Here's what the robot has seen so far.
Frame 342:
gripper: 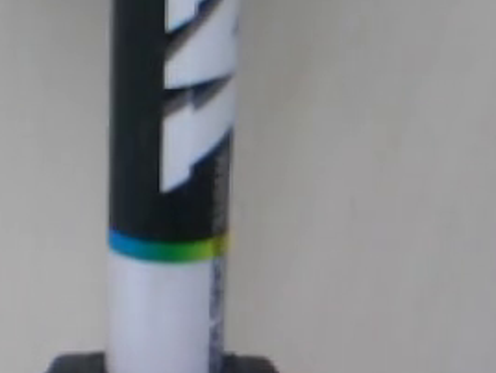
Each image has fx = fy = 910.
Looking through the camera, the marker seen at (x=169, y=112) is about 0.09 m away.
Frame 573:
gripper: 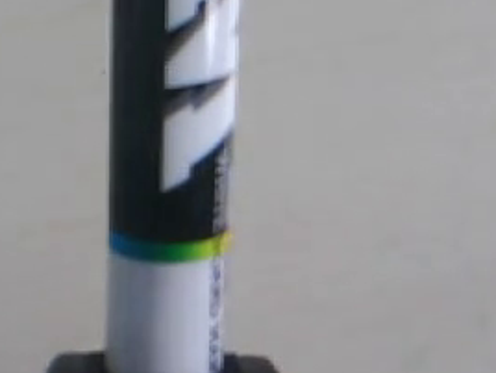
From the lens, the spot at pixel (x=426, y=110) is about 0.16 m away.
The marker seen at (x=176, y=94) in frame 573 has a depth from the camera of 0.09 m.
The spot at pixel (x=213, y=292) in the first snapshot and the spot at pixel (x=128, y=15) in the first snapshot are 0.03 m apart.
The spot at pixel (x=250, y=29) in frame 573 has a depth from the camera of 0.15 m.
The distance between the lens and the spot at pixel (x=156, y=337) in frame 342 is 0.10 m.
